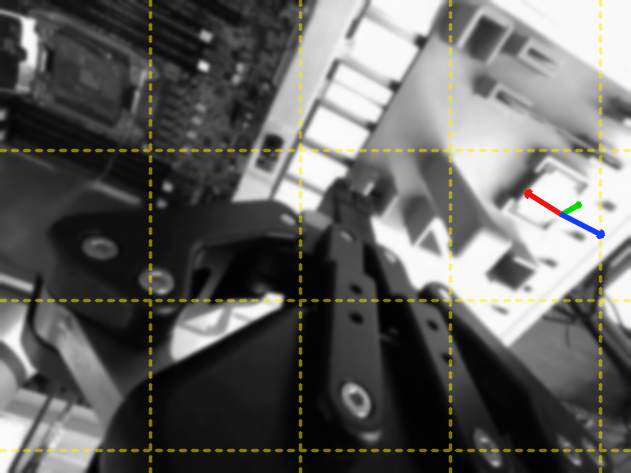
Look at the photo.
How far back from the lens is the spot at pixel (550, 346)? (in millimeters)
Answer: 1637
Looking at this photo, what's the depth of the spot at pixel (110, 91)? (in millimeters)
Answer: 325
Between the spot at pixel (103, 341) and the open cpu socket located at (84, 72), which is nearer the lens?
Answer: spot at pixel (103, 341)
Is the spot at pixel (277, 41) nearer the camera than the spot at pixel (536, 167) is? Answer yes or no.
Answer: Yes.
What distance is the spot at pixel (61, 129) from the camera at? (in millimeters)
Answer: 344
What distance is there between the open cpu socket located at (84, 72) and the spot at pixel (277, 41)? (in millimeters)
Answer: 162
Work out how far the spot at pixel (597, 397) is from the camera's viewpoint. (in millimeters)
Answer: 1797
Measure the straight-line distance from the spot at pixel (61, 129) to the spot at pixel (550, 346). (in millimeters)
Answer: 1866
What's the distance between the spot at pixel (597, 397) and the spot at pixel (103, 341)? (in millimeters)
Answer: 2316
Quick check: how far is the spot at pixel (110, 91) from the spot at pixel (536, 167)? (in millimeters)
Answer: 379
